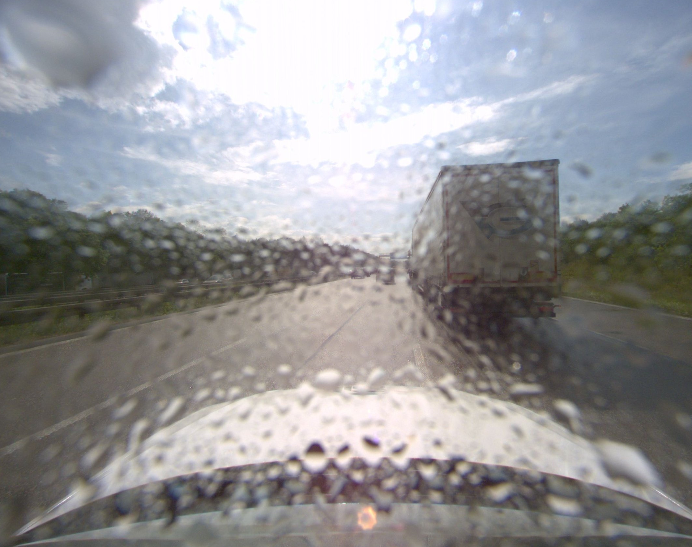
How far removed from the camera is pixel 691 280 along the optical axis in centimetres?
1567

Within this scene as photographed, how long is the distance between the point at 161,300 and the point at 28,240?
34450 millimetres

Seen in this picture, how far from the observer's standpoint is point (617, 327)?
7.36 meters

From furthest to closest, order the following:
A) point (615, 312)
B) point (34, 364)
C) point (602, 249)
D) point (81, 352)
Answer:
1. point (602, 249)
2. point (615, 312)
3. point (81, 352)
4. point (34, 364)

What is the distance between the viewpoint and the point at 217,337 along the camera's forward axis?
7.33 meters

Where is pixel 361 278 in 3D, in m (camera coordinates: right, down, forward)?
(2.37, 0.74, 46.76)

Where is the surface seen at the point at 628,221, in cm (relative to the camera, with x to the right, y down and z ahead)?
(2196, -394, 2381)

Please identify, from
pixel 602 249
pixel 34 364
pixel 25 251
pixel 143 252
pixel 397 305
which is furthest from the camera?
pixel 143 252

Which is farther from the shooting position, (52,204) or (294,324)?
(52,204)

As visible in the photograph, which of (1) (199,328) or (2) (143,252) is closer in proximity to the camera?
(1) (199,328)

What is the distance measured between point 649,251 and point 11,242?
187 feet

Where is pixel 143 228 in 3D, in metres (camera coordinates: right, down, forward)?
(-34.74, -7.64, 55.41)

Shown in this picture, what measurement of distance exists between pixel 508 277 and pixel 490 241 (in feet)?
3.10

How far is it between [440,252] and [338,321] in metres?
3.58

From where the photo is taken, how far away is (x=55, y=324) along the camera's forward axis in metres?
9.24

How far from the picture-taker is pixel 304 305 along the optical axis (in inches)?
526

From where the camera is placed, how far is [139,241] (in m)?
48.6

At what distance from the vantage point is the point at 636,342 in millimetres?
5974

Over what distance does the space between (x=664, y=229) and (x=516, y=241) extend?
21805mm

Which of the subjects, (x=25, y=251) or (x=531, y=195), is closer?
(x=531, y=195)

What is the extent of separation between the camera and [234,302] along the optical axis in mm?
16148

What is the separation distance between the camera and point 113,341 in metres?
7.14

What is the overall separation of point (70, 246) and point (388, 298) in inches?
1536
